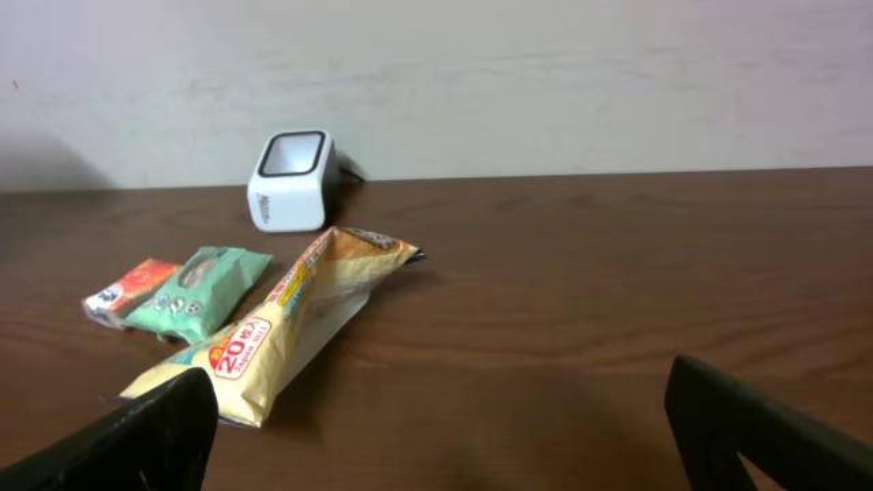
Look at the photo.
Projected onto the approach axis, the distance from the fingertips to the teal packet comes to 0.232m.
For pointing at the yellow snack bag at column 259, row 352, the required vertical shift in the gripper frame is down.
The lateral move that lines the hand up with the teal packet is 0.200m to the left.
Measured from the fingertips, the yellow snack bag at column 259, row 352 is 0.183m away.
